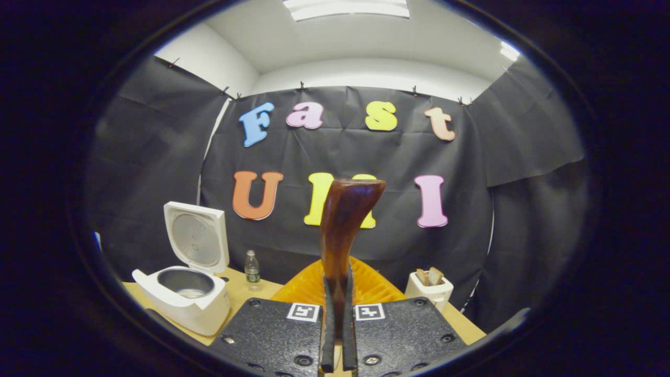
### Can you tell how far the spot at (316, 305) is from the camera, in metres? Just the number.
0.065

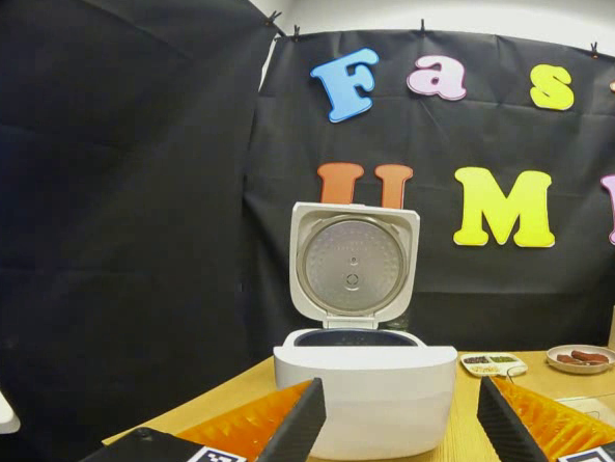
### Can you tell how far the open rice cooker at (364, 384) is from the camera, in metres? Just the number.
0.292

